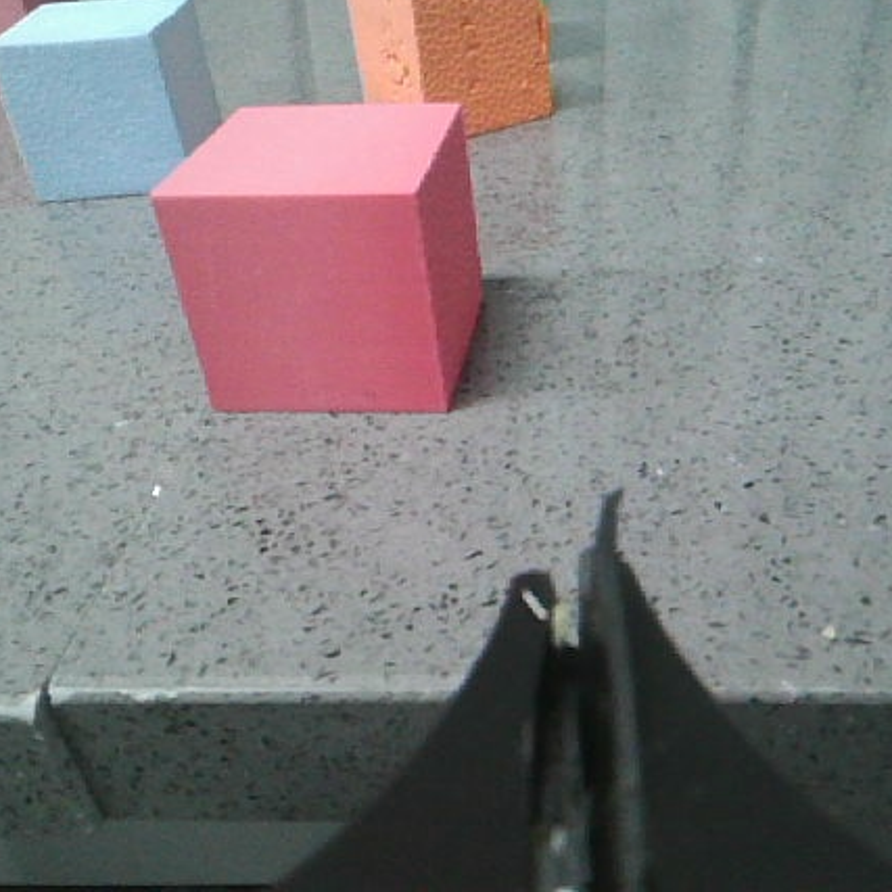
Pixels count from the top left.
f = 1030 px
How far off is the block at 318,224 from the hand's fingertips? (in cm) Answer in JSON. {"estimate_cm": 14.5}
